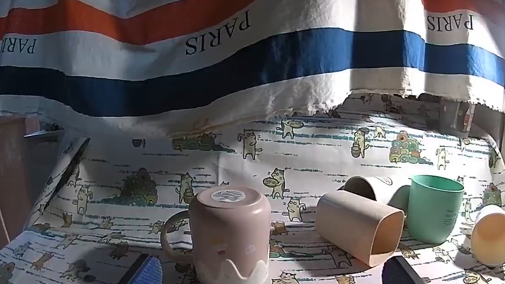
Between the pink mug and the green cup @ x=436, y=198, the one that comes first in depth is the pink mug.
The physical width of the beige square cup @ x=360, y=225 comes out to 0.071 m.
The distance between the lens and the beige square cup @ x=360, y=225 is 0.287 m.
The actual distance between the green cup @ x=436, y=198 and the pink mug @ x=229, y=219 is close to 0.278 m.
